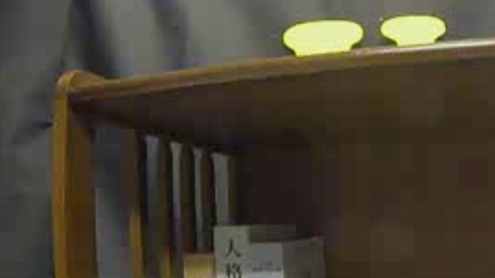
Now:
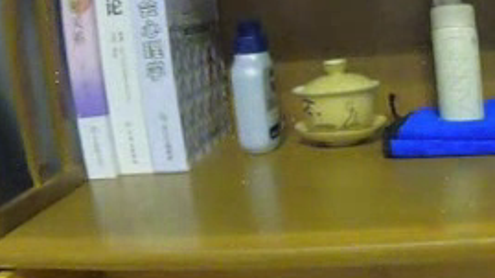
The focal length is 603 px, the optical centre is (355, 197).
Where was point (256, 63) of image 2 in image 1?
out of view
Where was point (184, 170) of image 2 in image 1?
out of view
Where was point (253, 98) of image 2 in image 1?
out of view
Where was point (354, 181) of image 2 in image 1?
out of view
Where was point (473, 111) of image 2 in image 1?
out of view
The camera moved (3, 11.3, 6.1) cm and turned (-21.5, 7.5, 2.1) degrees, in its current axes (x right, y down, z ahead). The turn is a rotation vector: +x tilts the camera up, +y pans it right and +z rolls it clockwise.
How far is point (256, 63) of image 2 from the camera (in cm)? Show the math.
Same point in image 1: out of view, so can't triangulate
Depth ≈ 53.5 cm
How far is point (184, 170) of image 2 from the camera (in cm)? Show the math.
Same point in image 1: out of view, so can't triangulate
Depth ≈ 52.6 cm
